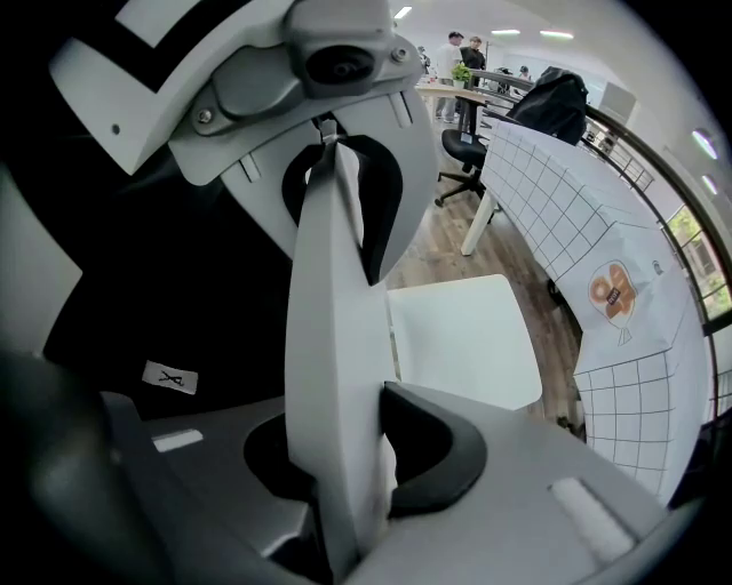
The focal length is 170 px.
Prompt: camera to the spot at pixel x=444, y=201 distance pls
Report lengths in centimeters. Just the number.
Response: 118.9

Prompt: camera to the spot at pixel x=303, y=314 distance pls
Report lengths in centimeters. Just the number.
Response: 5.8

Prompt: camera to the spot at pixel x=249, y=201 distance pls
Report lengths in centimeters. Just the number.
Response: 6.5

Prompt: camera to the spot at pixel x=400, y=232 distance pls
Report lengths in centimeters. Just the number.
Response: 9.2

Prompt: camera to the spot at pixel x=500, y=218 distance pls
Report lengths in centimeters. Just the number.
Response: 107.3

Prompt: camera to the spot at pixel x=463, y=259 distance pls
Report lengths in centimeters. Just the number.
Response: 97.3

